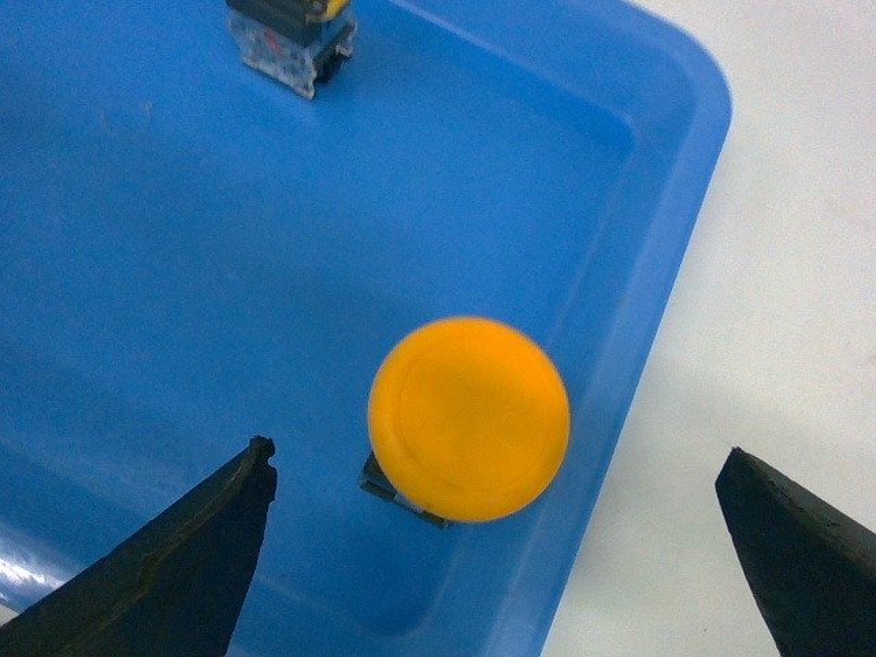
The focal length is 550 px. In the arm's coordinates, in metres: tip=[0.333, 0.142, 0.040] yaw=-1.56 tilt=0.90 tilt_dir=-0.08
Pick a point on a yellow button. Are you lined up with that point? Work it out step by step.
Yellow button: at (468, 418)
Going straight down, the gripper lands at: (497, 465)
Gap right in the image ≈ -0.006 m
Gap up in the image ≈ 0.007 m
Image right, in the arm's axes = (cos(yaw), sin(yaw)) = (cos(-1.56), sin(-1.56)) = (0.011, -1.000)
Image up, in the arm's axes = (-sin(yaw), cos(yaw)) = (1.000, 0.011)
Move = gap right · image right + gap up · image up = -0.006 · (0.011, -1.000) + 0.007 · (1.000, 0.011) = (0.007, 0.006) m
New position = tip + move = (0.333, 0.142) + (0.007, 0.006) = (0.340, 0.148) m
Length of the move = √(0.007² + 0.006²) = 0.009 m
Lined up (within 0.02 m)? 0.009 < 0.02, so yes
